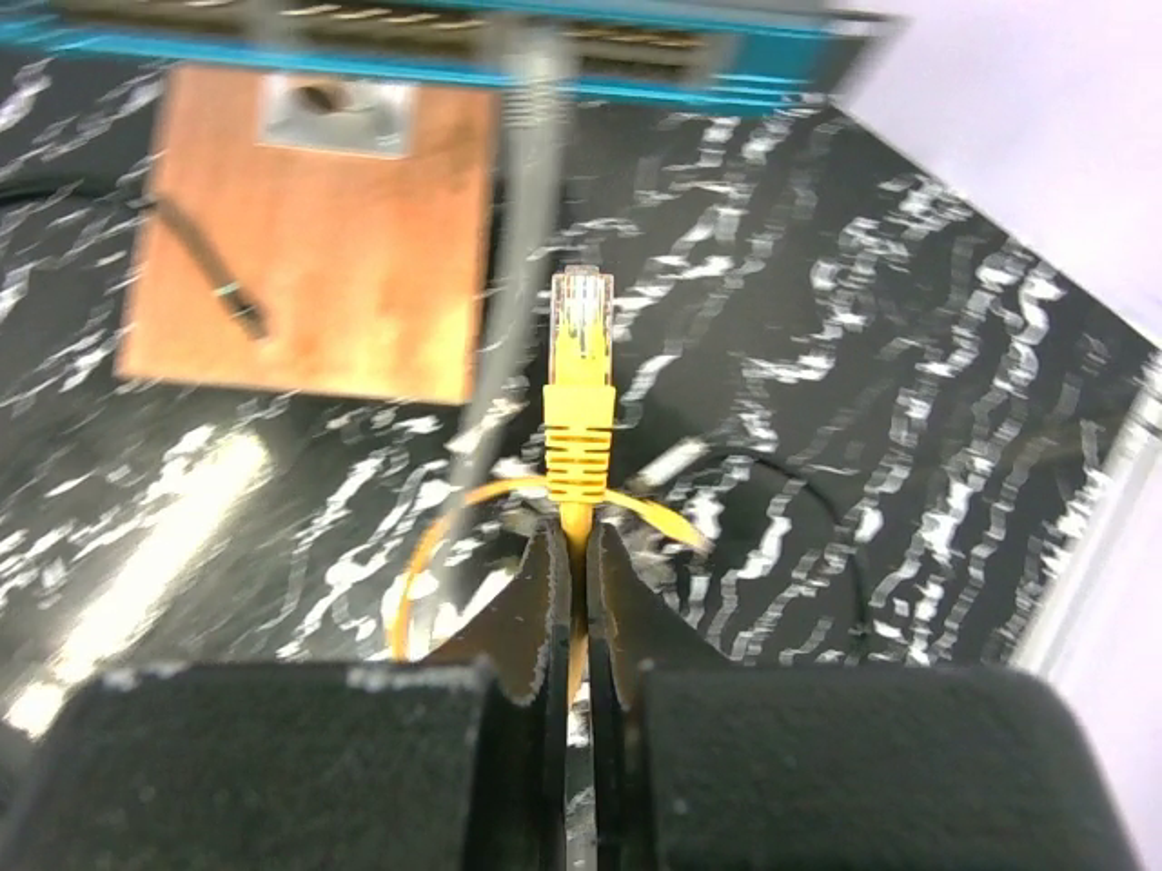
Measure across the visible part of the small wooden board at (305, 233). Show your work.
Actual span ≈ 22.3 cm
Edge pixels: (150, 220), (485, 249)
Apparent span = √((485 - 150)² + (249 - 220)²) = 336 px
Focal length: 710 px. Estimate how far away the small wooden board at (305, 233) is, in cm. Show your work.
Distance = focal length × actual span / apparent span = 710 × 22.3 / 336 = 47.1 cm
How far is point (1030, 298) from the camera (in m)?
0.583
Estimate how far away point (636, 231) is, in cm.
53.7
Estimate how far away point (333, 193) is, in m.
0.492
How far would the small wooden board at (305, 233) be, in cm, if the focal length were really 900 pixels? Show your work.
Distance = focal length × actual span / apparent span = 900 × 22.3 / 336 = 59.7 cm
